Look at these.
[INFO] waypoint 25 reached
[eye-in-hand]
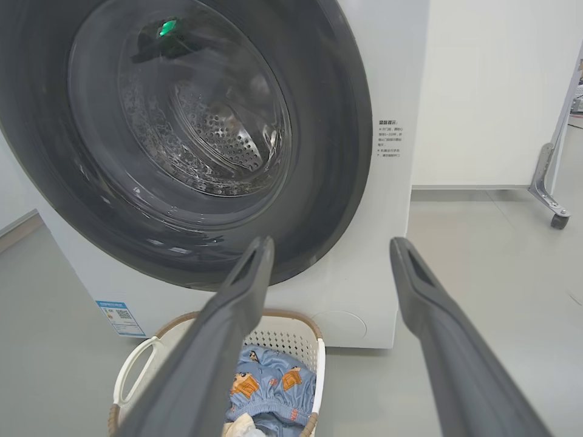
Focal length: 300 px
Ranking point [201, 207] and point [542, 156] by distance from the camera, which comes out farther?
Point [542, 156].
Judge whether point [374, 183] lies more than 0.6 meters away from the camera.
No.
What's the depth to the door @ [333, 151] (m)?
0.349 meters.
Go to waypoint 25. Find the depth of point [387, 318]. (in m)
0.516 meters.
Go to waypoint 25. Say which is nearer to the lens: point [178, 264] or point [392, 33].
Point [392, 33].
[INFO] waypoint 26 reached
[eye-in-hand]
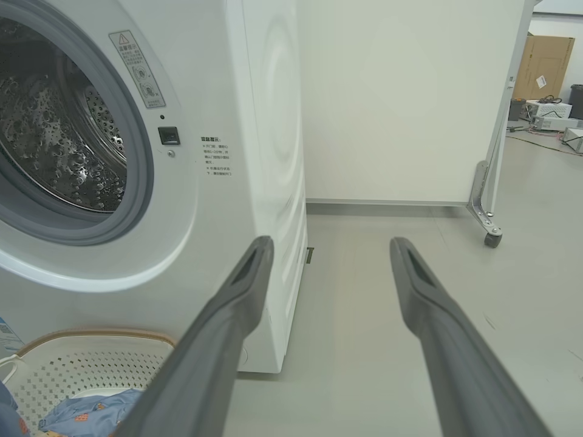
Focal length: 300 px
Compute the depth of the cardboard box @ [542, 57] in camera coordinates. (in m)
2.697 meters.
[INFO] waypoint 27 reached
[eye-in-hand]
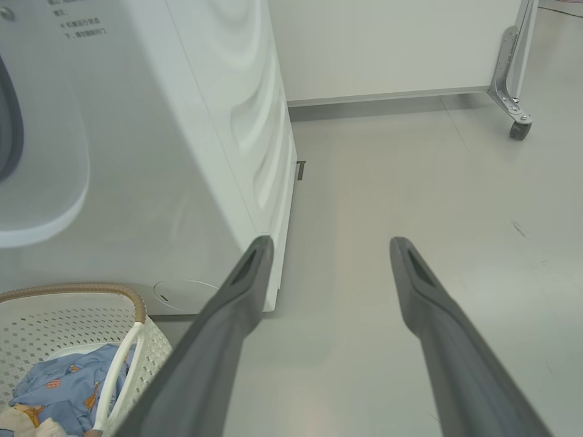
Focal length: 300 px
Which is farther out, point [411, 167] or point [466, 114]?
Point [466, 114].
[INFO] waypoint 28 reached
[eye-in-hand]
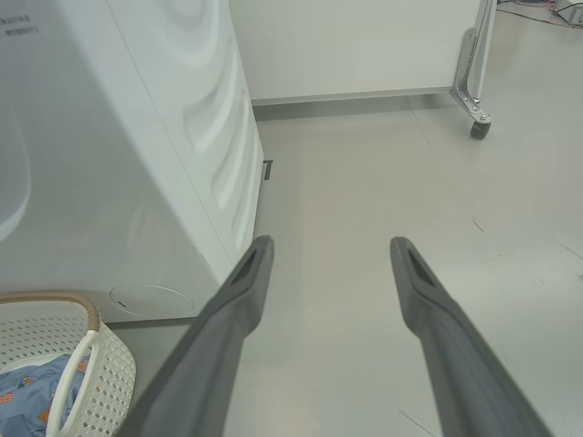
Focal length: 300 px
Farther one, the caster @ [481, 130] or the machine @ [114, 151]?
The caster.
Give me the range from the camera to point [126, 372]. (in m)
0.423 meters.
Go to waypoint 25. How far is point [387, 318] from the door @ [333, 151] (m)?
0.332 meters.
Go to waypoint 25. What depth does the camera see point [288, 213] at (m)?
0.402 meters.
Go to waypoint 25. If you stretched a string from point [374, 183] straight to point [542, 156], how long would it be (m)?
0.982 meters.
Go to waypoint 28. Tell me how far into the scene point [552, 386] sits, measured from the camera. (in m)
0.357 meters.
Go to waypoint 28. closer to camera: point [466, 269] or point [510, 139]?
Point [466, 269].
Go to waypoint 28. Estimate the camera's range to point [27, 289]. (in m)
0.418 meters.
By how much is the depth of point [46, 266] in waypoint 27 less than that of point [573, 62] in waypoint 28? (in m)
0.795 meters.
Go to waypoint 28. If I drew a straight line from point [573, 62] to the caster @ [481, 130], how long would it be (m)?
0.928 meters.
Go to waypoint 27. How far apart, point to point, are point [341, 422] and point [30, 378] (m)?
0.491 meters.
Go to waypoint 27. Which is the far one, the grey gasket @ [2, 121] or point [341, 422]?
Point [341, 422].
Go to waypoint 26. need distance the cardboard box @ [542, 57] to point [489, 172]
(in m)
2.758 meters.
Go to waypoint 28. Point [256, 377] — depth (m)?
0.431 meters.
